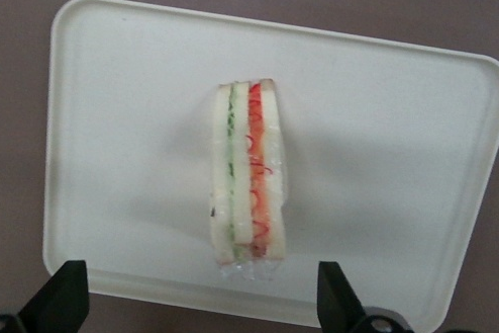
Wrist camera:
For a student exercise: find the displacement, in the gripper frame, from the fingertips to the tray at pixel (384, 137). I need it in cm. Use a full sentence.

The three-part move needed to put the fingertips on the tray is 14.1 centimeters right, 2.6 centimeters up and 17.7 centimeters forward.

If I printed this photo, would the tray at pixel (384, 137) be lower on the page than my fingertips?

No.

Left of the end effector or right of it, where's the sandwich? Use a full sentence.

With respect to the fingers, the sandwich is located on the right.

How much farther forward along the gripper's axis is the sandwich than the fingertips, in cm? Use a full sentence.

In the gripper's forward direction, the gap from the tips to the sandwich measures 10.7 centimeters.

